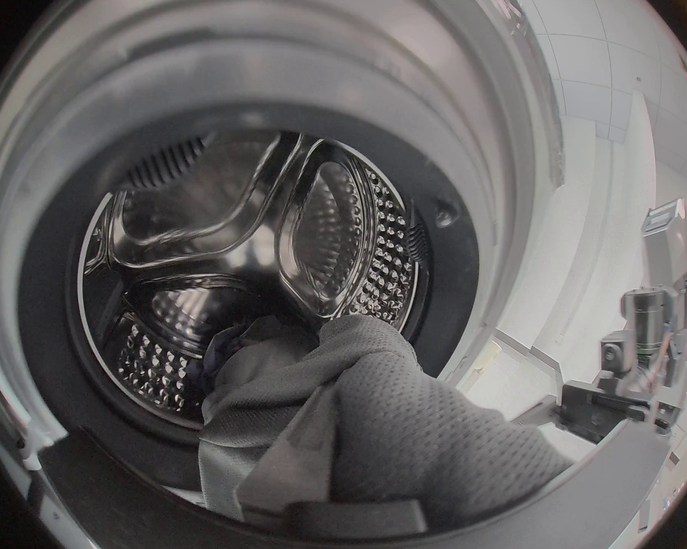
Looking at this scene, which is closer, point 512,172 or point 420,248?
point 512,172

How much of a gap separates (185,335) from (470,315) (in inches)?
18.79

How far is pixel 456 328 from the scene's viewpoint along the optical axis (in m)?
0.158

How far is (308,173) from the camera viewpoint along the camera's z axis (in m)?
0.309

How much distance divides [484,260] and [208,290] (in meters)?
0.384

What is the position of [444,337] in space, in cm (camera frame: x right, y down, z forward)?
(9.6, 6.0, 17.0)

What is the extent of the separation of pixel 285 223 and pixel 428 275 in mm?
243

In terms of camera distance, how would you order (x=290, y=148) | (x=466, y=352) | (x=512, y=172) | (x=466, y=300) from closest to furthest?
(x=512, y=172) → (x=466, y=300) → (x=466, y=352) → (x=290, y=148)

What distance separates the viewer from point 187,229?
9.71 inches

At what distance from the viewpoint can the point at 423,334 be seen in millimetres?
194

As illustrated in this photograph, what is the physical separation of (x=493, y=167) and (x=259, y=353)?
0.925 ft

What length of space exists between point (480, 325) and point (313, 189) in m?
0.323

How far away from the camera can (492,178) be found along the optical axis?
9.3 centimetres

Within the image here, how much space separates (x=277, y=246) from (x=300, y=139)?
0.185 metres

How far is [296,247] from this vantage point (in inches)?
13.78

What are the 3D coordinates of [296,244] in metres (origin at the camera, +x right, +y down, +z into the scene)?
(-0.084, -0.054, 0.347)

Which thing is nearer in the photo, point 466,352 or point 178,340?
point 466,352

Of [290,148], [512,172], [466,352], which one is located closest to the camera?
[512,172]

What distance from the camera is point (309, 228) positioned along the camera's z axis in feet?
1.148

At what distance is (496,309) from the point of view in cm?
19.0

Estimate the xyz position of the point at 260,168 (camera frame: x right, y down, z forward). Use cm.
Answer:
(-12.8, -16.2, 26.8)

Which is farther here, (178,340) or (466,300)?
(178,340)

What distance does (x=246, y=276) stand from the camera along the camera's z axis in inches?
12.80
